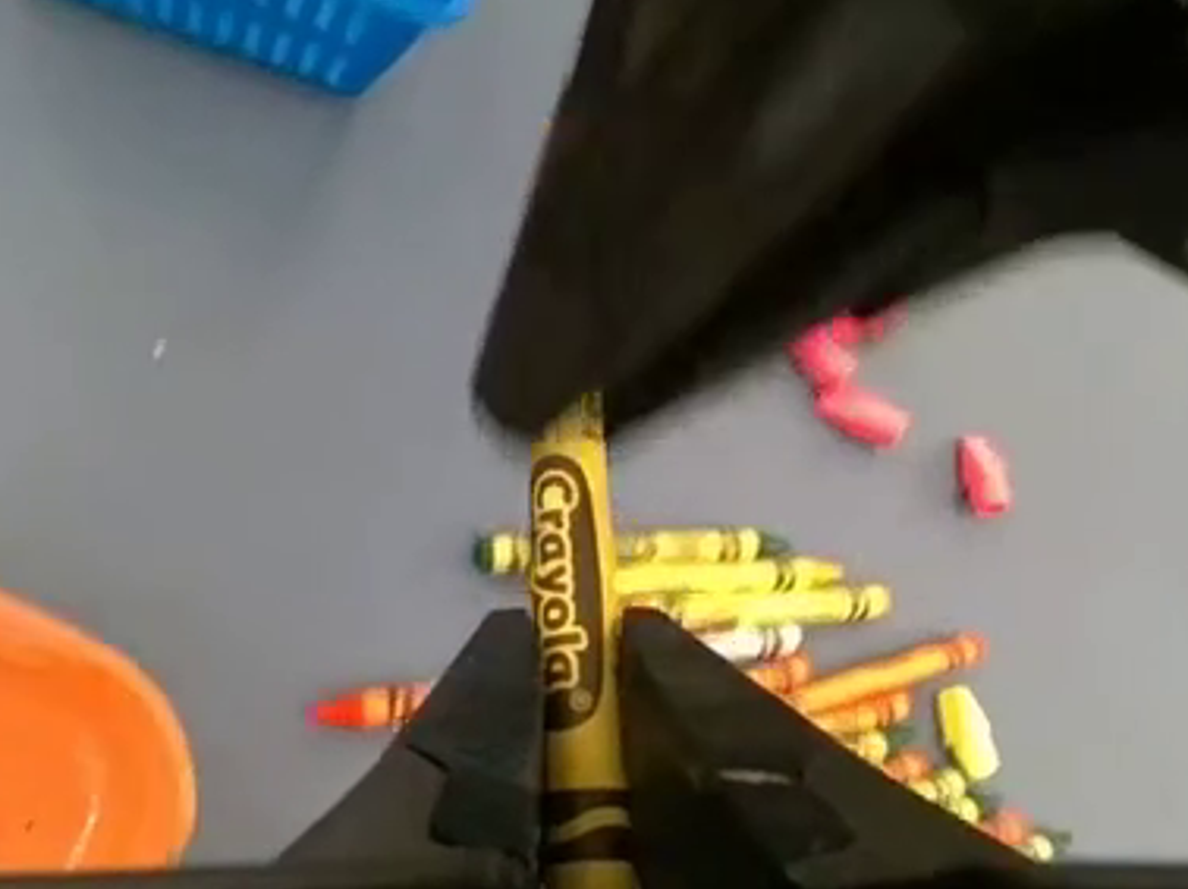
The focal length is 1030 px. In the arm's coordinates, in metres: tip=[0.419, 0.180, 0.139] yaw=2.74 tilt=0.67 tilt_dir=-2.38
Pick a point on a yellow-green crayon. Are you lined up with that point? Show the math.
Yellow-green crayon: pixel (576, 604)
Going straight down, the gripper lands at: (350, 717)
Offset right in the picture ≈ -0.004 m
Offset up in the picture ≈ 0.006 m
Picture right, in the arm's axes = (cos(yaw), sin(yaw)) = (cos(2.74), sin(2.74)) = (-0.920, 0.391)
Picture up, in the arm's axes = (-sin(yaw), cos(yaw)) = (-0.391, -0.920)
Move = offset right × picture right + offset up × picture up = -0.004 × (-0.920, 0.391) + 0.006 × (-0.391, -0.920) = (0.001, -0.007) m
New position = tip + move = (0.419, 0.180) + (0.001, -0.007) = (0.420, 0.173) m
Length of the move = √(0.001² + (-0.007)²) = 0.007 m
Lined up (within 0.02 m)? 0.007 < 0.02, so yes
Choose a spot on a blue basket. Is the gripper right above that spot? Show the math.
Blue basket: pixel (315, 7)
Going straight down, the gripper lands at: (350, 717)
Offset right in the picture ≈ -0.021 m
Offset up in the picture ≈ 0.151 m
Picture right, in the arm's axes = (cos(yaw), sin(yaw)) = (cos(2.74), sin(2.74)) = (-0.920, 0.391)
Picture up, in the arm's axes = (-sin(yaw), cos(yaw)) = (-0.391, -0.920)
Move = offset right × picture right + offset up × picture up = -0.021 × (-0.920, 0.391) + 0.151 × (-0.391, -0.920) = (-0.040, -0.147) m
New position = tip + move = (0.419, 0.180) + (-0.040, -0.147) = (0.379, 0.033) m
Length of the move = √((-0.040)² + (-0.147)²) = 0.152 m
Lined up (within 0.02 m)? 0.152 ≥ 0.02, so no
